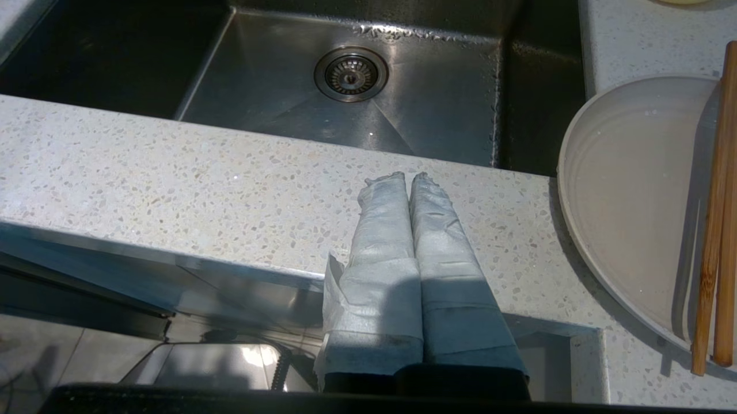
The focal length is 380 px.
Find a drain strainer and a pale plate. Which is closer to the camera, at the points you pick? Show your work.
Drain strainer: pixel (352, 72), depth ~ 60.2 cm
Pale plate: pixel (633, 170), depth ~ 25.3 cm
Compare the depths: 25.3 < 60.2
Answer: pale plate
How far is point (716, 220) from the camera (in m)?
0.215
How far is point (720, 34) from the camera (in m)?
0.320
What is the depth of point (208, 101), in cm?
58.4
